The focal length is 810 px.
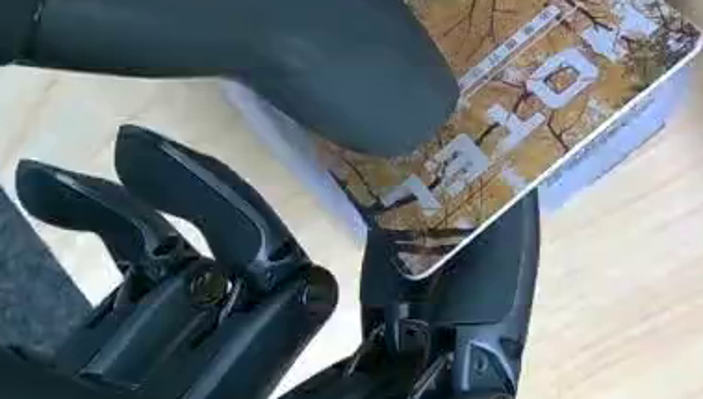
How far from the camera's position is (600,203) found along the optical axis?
0.706ft

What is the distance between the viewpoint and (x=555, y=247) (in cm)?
22.0

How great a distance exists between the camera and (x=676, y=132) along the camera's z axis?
0.685 feet

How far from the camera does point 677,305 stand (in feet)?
0.720

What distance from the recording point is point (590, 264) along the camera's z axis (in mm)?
220

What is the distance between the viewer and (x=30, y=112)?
0.750 feet

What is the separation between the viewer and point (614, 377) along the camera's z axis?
22.7cm

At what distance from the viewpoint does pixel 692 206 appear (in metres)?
0.212

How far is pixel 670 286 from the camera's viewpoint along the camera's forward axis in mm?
218
